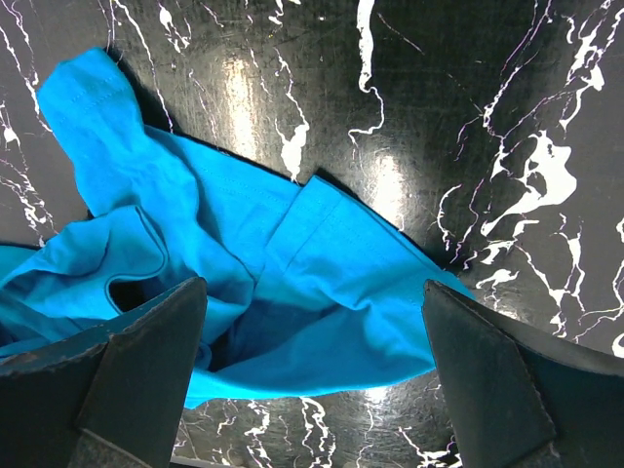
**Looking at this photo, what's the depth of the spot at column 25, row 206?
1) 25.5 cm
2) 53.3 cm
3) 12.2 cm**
1)

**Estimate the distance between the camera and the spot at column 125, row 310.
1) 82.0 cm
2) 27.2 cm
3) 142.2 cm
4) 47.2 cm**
2)

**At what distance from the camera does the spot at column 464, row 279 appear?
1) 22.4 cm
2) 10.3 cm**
1)

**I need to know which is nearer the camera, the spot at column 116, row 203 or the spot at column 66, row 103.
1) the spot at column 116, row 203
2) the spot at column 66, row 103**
2)

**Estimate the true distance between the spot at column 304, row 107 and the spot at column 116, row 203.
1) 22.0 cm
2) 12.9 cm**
2)

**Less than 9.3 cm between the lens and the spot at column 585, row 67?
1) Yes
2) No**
2)

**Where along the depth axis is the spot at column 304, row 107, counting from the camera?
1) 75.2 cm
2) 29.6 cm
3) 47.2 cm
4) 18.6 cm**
4)

